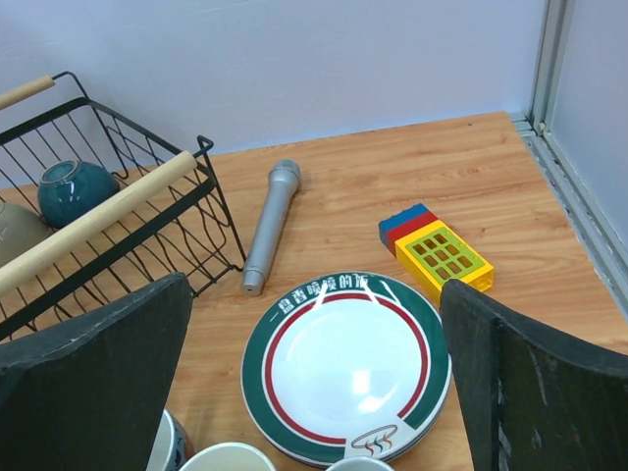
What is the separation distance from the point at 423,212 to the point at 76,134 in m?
0.628

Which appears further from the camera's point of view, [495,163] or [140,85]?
[140,85]

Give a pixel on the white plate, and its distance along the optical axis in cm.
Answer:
[346,362], 41.5 cm

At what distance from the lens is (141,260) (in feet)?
1.984

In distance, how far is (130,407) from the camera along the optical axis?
0.352 feet

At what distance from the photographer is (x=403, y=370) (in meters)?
0.393

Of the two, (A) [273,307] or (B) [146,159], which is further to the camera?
(B) [146,159]

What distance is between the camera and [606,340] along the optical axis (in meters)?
0.389

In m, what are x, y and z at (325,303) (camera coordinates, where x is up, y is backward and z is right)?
(-0.074, -0.460, 0.013)

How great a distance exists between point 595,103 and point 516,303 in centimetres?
31.4

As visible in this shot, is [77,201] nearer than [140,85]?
Yes

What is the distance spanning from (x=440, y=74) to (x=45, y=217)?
0.665 meters

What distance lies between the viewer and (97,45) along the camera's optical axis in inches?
26.44

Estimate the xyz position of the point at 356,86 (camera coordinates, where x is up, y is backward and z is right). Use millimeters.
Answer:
(247, -695, 72)

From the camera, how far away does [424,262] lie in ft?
1.506

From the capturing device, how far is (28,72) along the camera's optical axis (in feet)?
2.323

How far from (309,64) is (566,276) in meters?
0.483

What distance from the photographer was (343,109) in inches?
28.47
